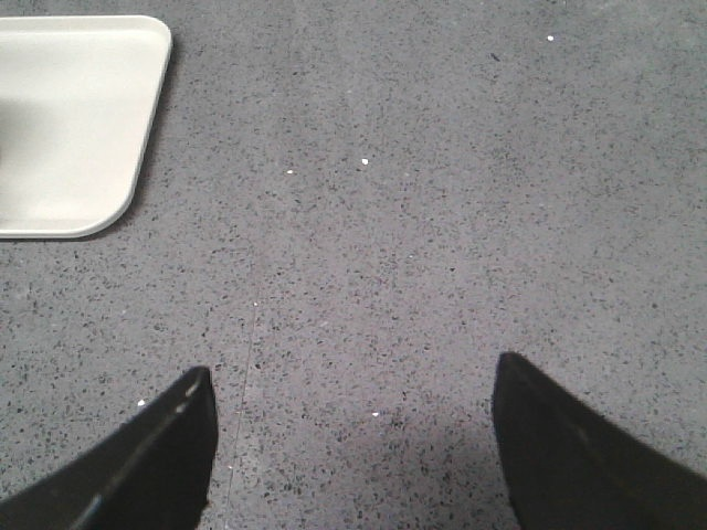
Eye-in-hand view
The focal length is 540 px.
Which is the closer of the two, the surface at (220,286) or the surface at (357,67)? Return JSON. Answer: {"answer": "surface at (220,286)"}
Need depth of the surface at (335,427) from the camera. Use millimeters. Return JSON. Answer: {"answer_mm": 287}
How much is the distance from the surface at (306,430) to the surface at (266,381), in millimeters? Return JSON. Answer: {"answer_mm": 35}
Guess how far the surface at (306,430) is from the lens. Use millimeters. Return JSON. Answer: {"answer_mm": 286}
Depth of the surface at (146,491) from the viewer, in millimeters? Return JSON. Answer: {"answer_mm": 78}
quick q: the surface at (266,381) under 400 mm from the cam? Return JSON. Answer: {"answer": true}
